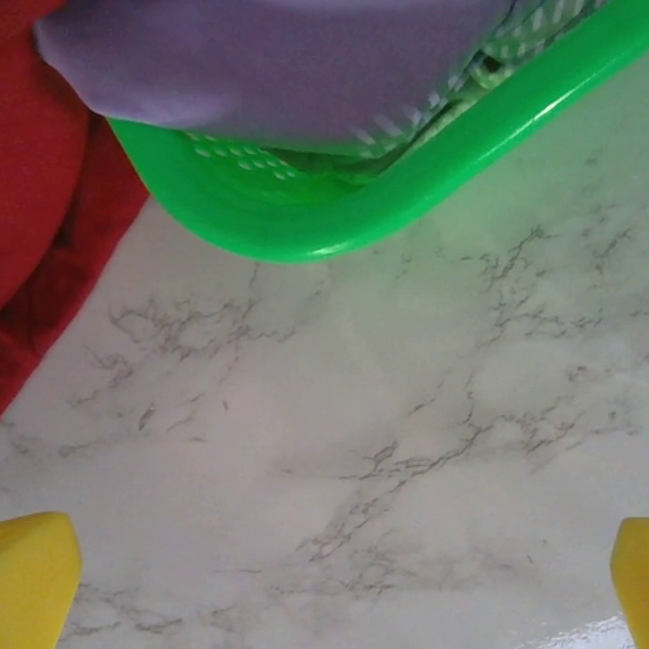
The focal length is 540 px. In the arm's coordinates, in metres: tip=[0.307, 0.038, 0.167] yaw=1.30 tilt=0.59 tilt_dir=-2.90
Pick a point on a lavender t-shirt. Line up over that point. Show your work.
Lavender t-shirt: pixel (270, 72)
Going straight down, the gripper lands at: (456, 442)
Gap right in the picture ≈ -0.047 m
Gap up in the picture ≈ 0.127 m
Picture right, in the arm's axes = (cos(yaw), sin(yaw)) = (cos(1.30), sin(1.30)) = (0.267, 0.964)
Picture up, in the arm's axes = (-sin(yaw), cos(yaw)) = (-0.964, 0.267)
Move = gap right × picture right + gap up × picture up = -0.047 × (0.267, 0.964) + 0.127 × (-0.964, 0.267) = (-0.135, -0.011) m
Goal = tip + move = (0.307, 0.038) + (-0.135, -0.011) = (0.172, 0.027) m
Distance to move = √((-0.135)² + (-0.011)²) = 0.135 m
Lined up already (within 0.02 m)? 0.135 ≥ 0.02, so no
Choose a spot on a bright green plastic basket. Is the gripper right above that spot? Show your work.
Bright green plastic basket: pixel (255, 206)
Going straight down, the gripper lands at: (456, 442)
Gap right in the picture ≈ -0.050 m
Gap up in the picture ≈ 0.082 m
Picture right, in the arm's axes = (cos(yaw), sin(yaw)) = (cos(1.30), sin(1.30)) = (0.267, 0.964)
Picture up, in the arm's axes = (-sin(yaw), cos(yaw)) = (-0.964, 0.267)
Move = gap right × picture right + gap up × picture up = -0.050 × (0.267, 0.964) + 0.082 × (-0.964, 0.267) = (-0.092, -0.026) m
Goal = tip + move = (0.307, 0.038) + (-0.092, -0.026) = (0.215, 0.012) m
Distance to move = √((-0.092)² + (-0.026)²) = 0.096 m
Lined up (within 0.02 m)? 0.096 ≥ 0.02, so no
